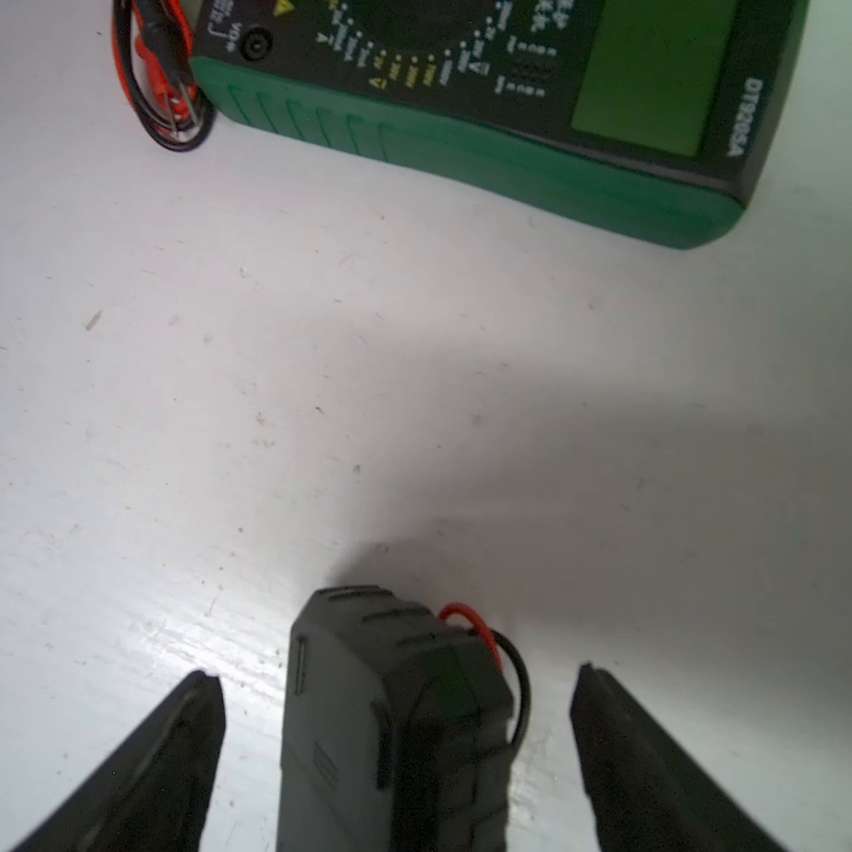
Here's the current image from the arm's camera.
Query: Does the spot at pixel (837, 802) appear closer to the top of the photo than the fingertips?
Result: no
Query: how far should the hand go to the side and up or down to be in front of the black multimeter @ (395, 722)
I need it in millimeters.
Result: 0 to the left and 1 down
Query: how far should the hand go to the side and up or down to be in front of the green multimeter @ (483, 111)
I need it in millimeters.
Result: 23 to the right and 100 up
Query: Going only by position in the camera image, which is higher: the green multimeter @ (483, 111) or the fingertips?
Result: the green multimeter @ (483, 111)
